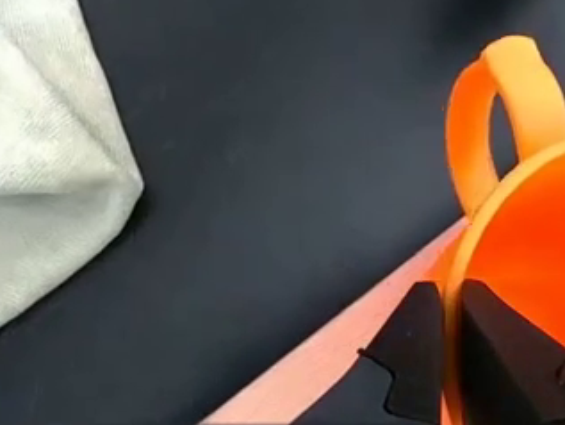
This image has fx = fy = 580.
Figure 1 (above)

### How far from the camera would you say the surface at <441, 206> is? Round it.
approx. 34 centimeters

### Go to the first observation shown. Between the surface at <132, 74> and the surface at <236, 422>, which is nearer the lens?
the surface at <236, 422>

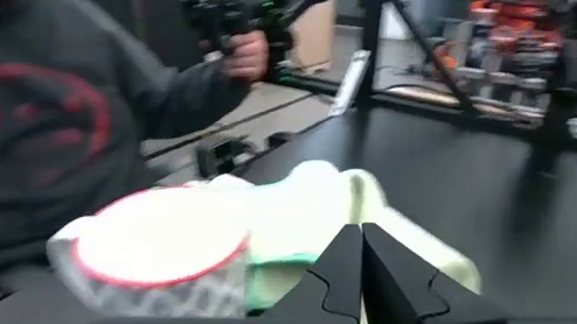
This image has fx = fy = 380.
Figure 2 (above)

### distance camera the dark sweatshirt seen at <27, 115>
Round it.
approx. 58 centimeters

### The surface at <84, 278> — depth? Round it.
approx. 18 centimeters

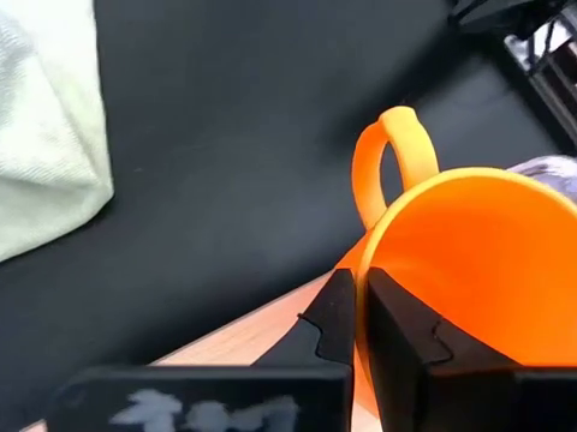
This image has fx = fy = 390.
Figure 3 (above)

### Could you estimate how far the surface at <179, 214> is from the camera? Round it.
approx. 32 centimeters

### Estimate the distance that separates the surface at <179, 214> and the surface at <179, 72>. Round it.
approx. 13 centimeters

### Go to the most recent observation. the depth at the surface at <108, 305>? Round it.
approx. 30 centimeters

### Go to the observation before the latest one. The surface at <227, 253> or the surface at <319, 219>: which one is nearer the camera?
the surface at <227, 253>

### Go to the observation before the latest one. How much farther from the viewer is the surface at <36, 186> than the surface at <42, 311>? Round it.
approx. 32 centimeters

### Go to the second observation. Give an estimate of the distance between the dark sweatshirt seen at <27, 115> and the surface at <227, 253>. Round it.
approx. 54 centimeters

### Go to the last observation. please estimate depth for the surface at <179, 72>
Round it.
approx. 35 centimeters

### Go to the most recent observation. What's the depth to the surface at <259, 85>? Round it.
approx. 37 centimeters

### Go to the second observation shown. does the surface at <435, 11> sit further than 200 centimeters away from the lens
yes

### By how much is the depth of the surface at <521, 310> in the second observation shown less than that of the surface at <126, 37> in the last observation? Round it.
6 centimeters

